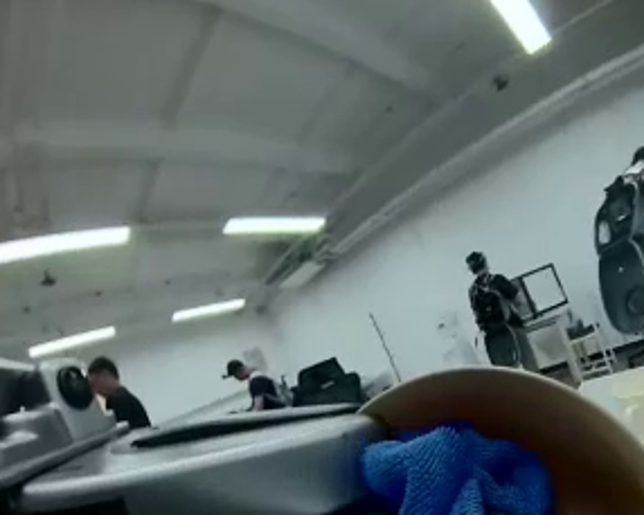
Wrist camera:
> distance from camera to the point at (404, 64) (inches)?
About 131.3 inches
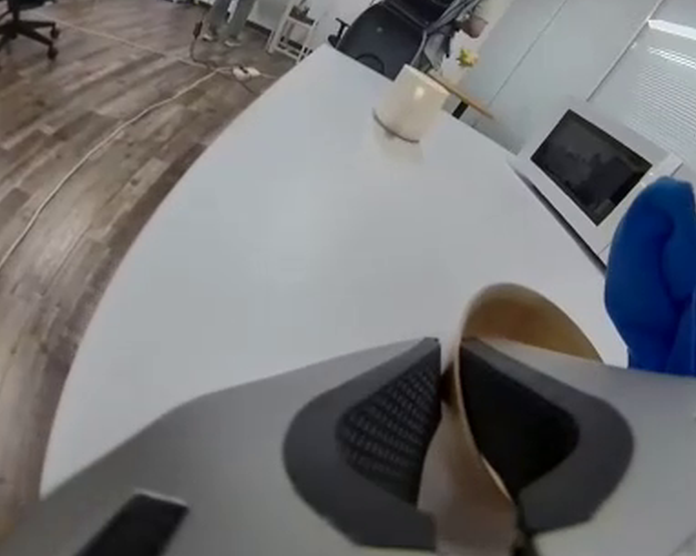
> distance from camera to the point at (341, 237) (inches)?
About 7.8 inches
